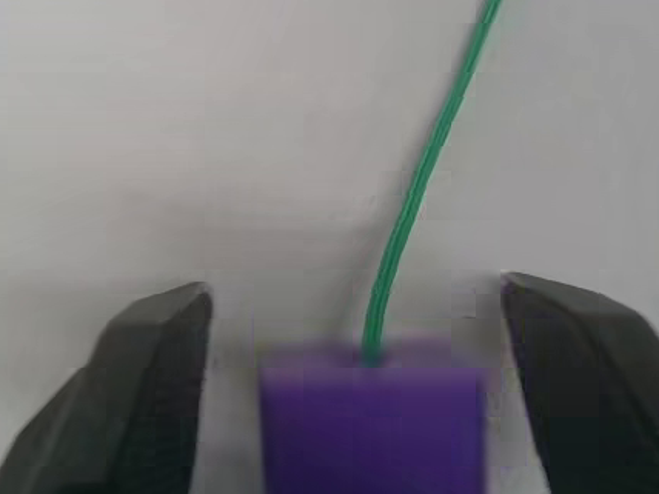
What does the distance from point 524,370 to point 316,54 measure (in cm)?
6.4

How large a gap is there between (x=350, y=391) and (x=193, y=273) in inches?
1.72

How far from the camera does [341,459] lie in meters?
0.08

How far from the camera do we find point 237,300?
0.347ft

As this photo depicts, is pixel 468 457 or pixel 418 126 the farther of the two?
pixel 418 126

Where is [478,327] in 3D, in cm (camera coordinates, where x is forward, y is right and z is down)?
(10.4, 2.5, 1.4)

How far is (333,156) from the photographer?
10.7 cm

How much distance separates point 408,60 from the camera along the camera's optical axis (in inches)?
4.20

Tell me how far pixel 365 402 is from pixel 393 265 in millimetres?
33

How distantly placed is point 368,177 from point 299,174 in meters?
0.01

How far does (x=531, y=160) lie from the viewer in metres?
0.11

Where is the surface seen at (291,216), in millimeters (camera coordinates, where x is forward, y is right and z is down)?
(107, -7, -5)

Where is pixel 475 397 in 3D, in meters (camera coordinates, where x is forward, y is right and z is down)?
(0.074, 0.017, 0.018)

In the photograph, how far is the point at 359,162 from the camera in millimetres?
106

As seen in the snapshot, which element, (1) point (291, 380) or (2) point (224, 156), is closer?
(1) point (291, 380)

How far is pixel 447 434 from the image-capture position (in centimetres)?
7.5

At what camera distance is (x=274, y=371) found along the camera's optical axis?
8.0 centimetres

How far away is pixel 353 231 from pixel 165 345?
4.3 cm

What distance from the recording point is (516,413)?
0.339 ft

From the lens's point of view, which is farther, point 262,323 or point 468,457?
point 262,323
